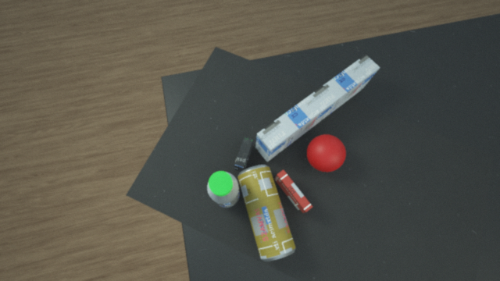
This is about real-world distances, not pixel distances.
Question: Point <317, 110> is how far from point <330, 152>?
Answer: Approximately 0.068 m

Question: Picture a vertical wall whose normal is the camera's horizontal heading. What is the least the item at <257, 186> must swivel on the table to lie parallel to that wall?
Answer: Approximately 74°

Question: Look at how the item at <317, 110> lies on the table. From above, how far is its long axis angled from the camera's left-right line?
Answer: Approximately 38°

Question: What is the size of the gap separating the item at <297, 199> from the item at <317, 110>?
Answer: Approximately 0.031 m

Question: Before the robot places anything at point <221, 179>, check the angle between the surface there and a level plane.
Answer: Approximately 0°

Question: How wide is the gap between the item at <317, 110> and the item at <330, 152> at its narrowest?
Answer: Approximately 0.021 m

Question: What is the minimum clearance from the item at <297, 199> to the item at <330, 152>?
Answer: Approximately 0.046 m

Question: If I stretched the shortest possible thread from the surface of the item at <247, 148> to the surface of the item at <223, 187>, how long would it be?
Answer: Approximately 0.022 m

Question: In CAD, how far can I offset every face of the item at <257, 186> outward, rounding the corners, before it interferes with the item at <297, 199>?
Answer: Approximately 0.006 m

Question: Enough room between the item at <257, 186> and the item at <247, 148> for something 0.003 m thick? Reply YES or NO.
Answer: YES

